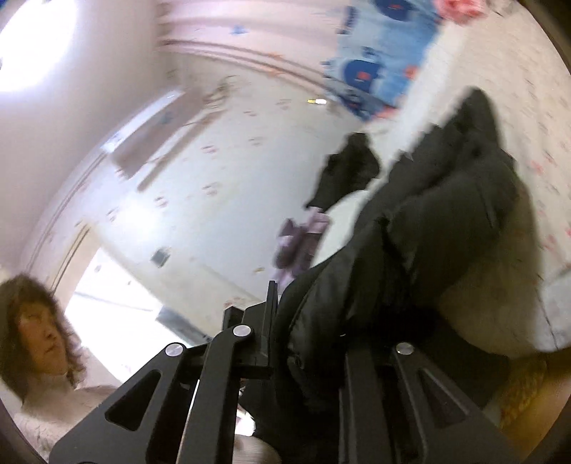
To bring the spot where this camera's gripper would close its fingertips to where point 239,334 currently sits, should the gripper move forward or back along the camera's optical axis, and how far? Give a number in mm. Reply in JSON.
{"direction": "back", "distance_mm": 48}

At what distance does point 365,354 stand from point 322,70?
147.8 cm

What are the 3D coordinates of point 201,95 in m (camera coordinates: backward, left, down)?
(-1.547, 0.720, -1.185)

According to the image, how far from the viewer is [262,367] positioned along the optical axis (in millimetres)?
69

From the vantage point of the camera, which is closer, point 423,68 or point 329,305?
point 329,305

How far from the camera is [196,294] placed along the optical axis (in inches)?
46.81

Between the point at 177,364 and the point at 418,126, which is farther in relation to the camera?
the point at 418,126

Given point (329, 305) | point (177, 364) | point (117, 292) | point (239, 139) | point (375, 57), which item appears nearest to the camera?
point (177, 364)

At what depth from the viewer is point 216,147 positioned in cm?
152.8

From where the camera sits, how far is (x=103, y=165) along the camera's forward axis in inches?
53.61

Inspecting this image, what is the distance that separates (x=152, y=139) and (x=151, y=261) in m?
0.934

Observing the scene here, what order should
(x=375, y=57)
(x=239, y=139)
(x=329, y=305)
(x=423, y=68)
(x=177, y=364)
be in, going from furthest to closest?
1. (x=239, y=139)
2. (x=375, y=57)
3. (x=423, y=68)
4. (x=329, y=305)
5. (x=177, y=364)

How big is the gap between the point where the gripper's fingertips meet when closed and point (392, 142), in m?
1.101

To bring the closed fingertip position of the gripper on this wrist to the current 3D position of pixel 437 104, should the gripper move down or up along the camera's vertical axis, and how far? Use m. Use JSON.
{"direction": "up", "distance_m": 0.493}

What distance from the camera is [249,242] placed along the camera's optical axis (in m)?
1.316

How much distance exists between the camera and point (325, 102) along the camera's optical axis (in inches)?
56.44

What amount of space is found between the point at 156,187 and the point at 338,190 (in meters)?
1.226

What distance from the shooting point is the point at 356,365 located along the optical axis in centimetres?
6.4

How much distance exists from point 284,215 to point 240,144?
68.1cm

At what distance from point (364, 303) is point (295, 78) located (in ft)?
5.178

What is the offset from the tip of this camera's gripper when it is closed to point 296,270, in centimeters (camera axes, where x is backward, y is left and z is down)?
(-75.4, -5.0, 12.1)

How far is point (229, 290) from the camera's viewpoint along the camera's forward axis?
4.012 feet

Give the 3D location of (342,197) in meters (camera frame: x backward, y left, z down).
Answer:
(-1.147, -0.314, -0.185)

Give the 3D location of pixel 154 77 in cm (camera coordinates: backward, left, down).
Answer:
(-148.5, 128.8, -152.7)

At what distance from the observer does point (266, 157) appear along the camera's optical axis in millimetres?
1542

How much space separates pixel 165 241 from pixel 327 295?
139.8 cm

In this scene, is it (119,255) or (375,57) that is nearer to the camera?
(375,57)
